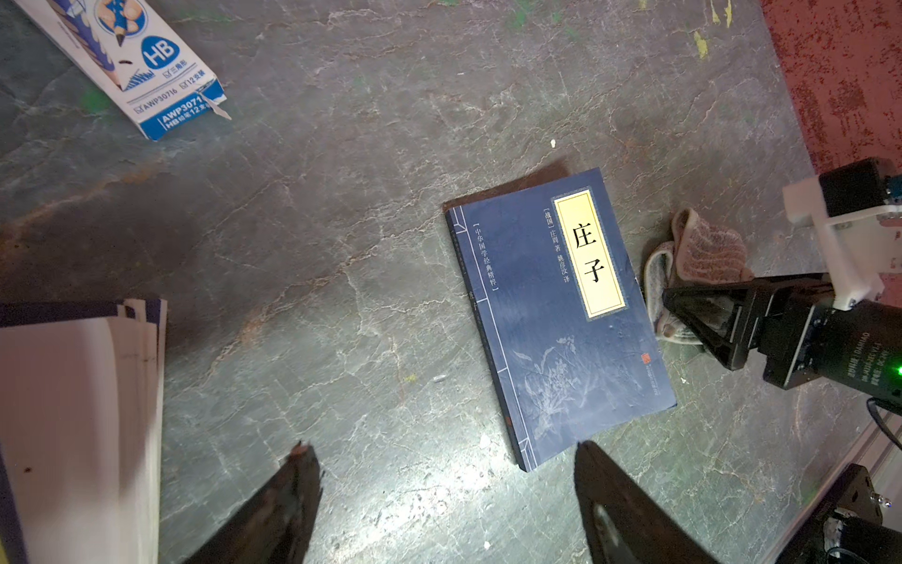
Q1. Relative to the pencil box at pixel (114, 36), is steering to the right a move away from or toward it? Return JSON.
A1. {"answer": "away from"}

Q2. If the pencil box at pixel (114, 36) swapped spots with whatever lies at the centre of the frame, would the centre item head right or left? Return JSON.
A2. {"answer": "left"}

